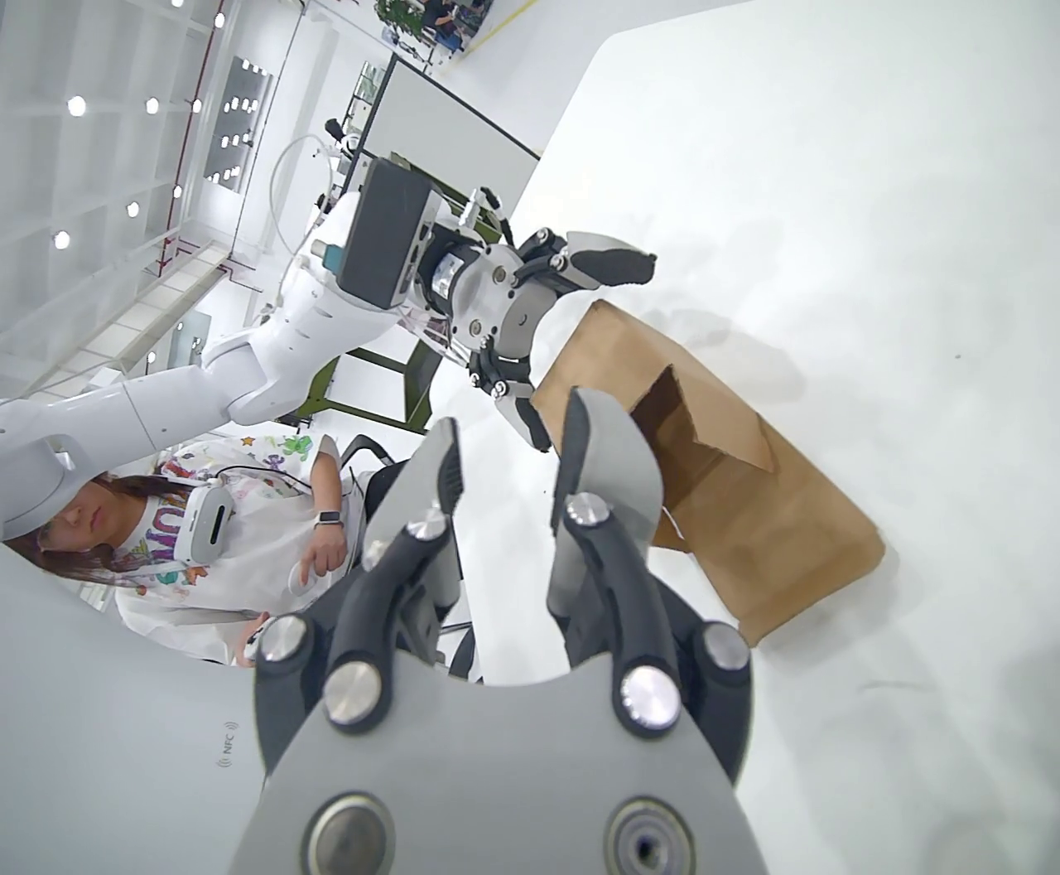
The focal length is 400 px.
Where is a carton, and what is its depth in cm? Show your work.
Pixel: (771, 529)
Edges: (569, 340), (824, 596)
Apparent size = sqrt((824 - 569)^2 + (596 - 340)^2) = 361 px
True size ≈ 18.5 cm
Distance = focal length * true size / apparent size = 400 * 18.5 / 361 = 20.5 cm
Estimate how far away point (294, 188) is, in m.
4.499
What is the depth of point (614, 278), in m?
0.235
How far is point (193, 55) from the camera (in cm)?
412.8
